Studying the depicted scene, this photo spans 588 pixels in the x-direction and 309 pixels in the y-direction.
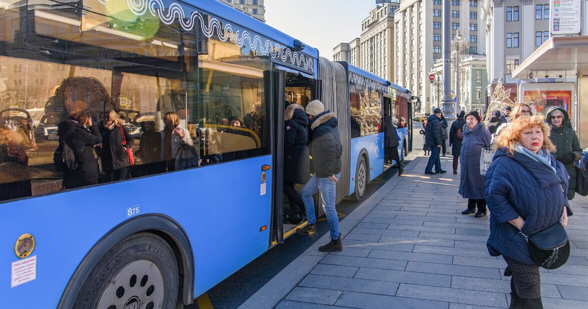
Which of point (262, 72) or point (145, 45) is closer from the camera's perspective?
point (145, 45)

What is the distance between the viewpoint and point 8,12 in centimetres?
221

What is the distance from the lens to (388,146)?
12189 mm

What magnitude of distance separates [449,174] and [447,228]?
6.58m

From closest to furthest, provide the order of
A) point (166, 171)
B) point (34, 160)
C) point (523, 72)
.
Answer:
point (34, 160) → point (166, 171) → point (523, 72)

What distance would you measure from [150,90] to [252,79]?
159 cm

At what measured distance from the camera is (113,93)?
2.90 m

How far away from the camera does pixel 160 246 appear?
3.16 metres

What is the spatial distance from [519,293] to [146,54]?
325cm

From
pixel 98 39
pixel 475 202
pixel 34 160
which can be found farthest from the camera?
pixel 475 202

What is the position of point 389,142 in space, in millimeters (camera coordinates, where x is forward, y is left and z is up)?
(12111, -2555, 308)

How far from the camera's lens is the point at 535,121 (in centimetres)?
343

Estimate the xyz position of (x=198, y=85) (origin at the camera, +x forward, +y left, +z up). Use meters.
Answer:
(3.68, 0.78, 0.56)

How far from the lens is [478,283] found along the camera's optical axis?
4.53 m

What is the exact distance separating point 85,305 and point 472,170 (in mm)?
6222

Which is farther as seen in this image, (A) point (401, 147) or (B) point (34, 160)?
(A) point (401, 147)

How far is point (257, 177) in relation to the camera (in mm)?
4647

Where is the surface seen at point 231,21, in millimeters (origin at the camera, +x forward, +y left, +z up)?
(4152, 574, 1218)

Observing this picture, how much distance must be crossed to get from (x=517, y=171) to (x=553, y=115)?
3.31 meters

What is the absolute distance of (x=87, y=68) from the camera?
2.70 meters

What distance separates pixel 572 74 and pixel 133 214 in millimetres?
13425

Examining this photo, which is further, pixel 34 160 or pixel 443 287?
pixel 443 287

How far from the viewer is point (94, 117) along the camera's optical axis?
2722 millimetres
